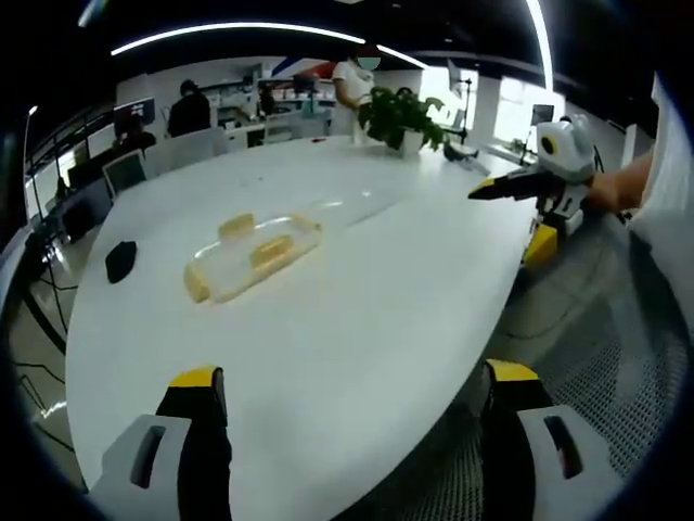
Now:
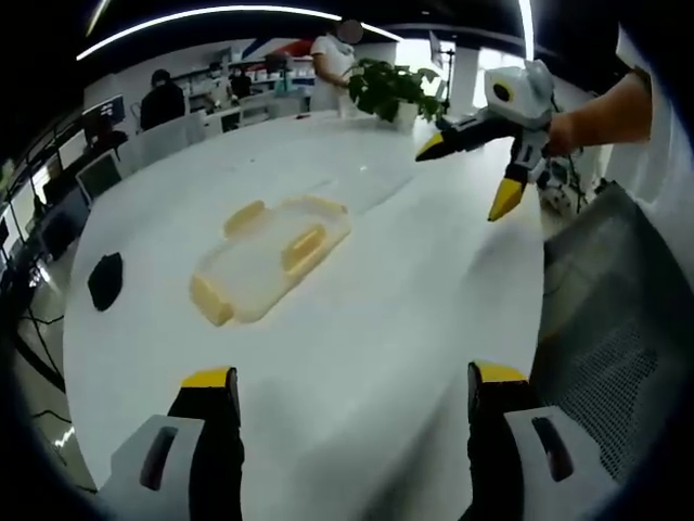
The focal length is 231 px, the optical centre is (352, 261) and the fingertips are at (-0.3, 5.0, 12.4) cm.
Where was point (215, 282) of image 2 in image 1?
[200, 270]
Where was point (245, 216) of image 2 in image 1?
[235, 224]
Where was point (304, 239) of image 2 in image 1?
[270, 246]
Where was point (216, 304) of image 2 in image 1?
[197, 286]
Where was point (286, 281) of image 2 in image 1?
[254, 276]
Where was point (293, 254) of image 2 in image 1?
[259, 256]
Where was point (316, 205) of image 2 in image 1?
[295, 221]
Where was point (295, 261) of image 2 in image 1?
[261, 261]
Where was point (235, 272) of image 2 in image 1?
[219, 266]
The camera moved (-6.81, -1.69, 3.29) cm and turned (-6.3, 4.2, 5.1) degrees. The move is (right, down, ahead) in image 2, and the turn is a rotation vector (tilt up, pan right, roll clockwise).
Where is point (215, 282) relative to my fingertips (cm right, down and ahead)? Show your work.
In image 1: (200, 270)
Lens distortion: too large to triangulate
Depth ≈ 20.4 cm
Right of the camera ≈ -13.9 cm
Down from the camera ≈ 2.1 cm
Offset = (right, down, depth) - fingertips = (-13.9, 2.1, 20.4) - (-0.3, 5.0, 12.4) = (-13.6, -2.9, 8.0) cm
Between the fingers? no
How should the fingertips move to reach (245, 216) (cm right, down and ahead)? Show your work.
In image 1: (235, 224)
Lens distortion: too large to triangulate
Depth ≈ 24.2 cm
Right of the camera ≈ -12.3 cm
Down from the camera ≈ -5.2 cm
Offset = (right, down, depth) - fingertips = (-12.3, -5.2, 24.2) - (-0.3, 5.0, 12.4) = (-12.0, -10.2, 11.8) cm
Between the fingers? no
